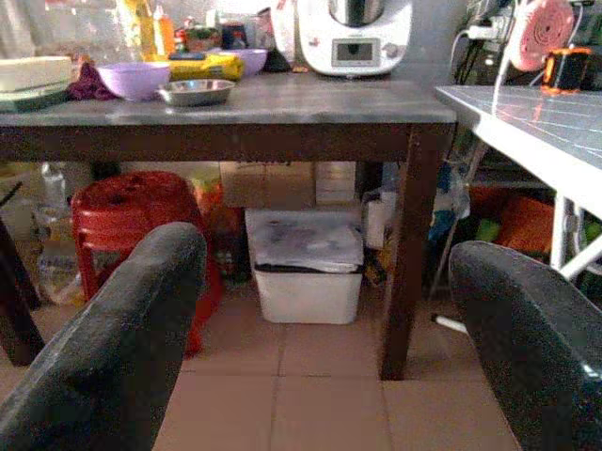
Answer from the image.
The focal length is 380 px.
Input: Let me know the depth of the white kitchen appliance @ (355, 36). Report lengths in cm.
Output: Around 97.1cm.
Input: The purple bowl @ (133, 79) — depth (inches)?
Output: It's about 28.9in away.
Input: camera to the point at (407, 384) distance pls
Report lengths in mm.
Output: About 992mm from the camera.
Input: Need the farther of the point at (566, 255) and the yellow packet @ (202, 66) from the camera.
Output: The yellow packet @ (202, 66).
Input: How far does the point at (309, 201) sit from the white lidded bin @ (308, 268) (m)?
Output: It comes to 0.274m.
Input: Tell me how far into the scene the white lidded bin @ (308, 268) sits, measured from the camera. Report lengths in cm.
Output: Its depth is about 105.6cm.
